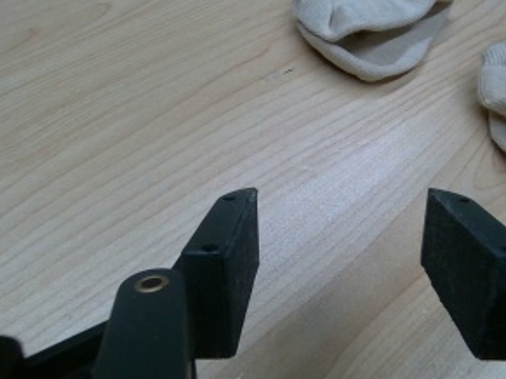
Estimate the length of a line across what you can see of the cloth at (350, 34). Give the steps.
Real span ≈ 7.6 cm
Opposite edges: (301, 34), (437, 34)
Apparent span = 437 − 301 = 136 px
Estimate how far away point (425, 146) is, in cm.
17.3
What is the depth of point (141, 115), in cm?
17.7
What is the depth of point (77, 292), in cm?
13.2
